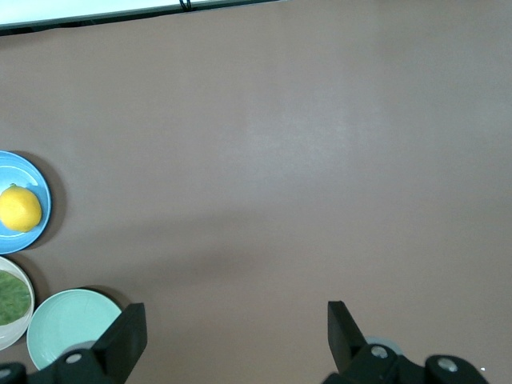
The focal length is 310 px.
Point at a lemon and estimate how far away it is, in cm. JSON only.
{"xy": [20, 208], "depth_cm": 55.7}
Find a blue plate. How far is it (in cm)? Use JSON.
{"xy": [38, 174], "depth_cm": 58.6}
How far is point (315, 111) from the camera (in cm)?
60.1
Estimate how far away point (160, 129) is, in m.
0.600
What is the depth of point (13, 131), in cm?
59.6
